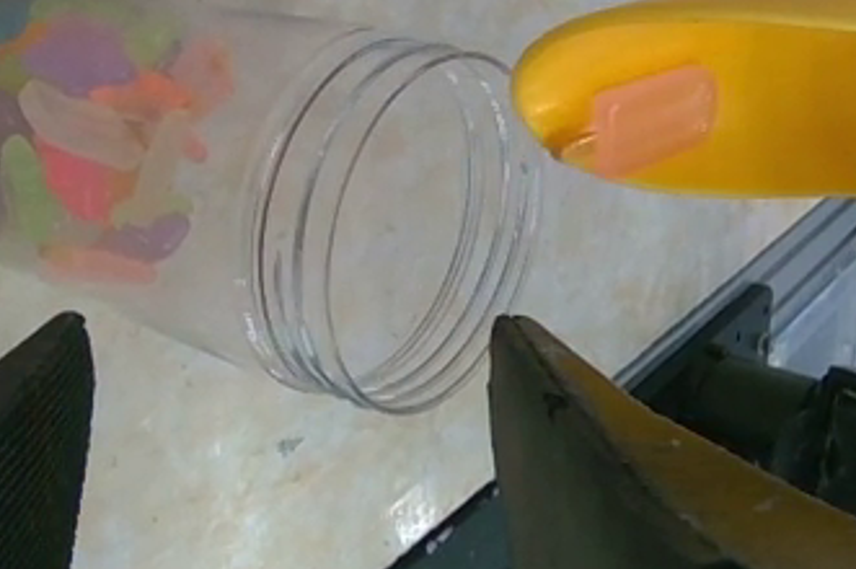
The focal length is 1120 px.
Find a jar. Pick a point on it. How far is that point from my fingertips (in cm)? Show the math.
Where the fingertips would meet: at (292, 345), depth: about 14.9 cm
Jar: at (246, 171), depth: about 18.5 cm
Ahead = object depth - fingertip depth = 18.5 - 14.9 = 3.6 cm
Right of the fingertips: about -0.7 cm
Down from the fingertips: about -2.4 cm
Total distance = sqrt(ahead^2 + right^2 + down^2) = sqrt(3.6^2 + (-0.7)^2 + (-2.4)^2) = 4.4 cm
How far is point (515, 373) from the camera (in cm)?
13.1
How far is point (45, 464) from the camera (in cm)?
11.8
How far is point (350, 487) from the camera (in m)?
0.392
